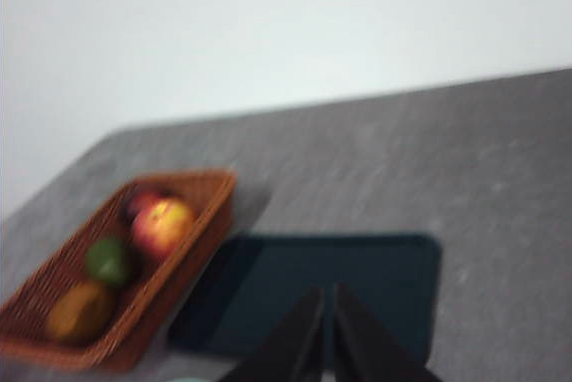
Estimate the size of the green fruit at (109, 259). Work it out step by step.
Physical size ≈ 5.5 cm
Endpoints: (109, 237), (109, 284)
Size in the image = 284 - 237 = 47 px
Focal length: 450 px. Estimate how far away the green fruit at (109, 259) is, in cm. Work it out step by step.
Distance = focal length · physical size / size in the image = 450 · 5.5 / 47 = 52.7 cm
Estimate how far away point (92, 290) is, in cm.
49.7
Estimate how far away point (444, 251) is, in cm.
45.4
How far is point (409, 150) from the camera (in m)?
0.612
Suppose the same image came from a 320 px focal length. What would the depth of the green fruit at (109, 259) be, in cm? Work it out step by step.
Distance = focal length · physical size / size in the image = 320 · 5.5 / 47 = 37.4 cm
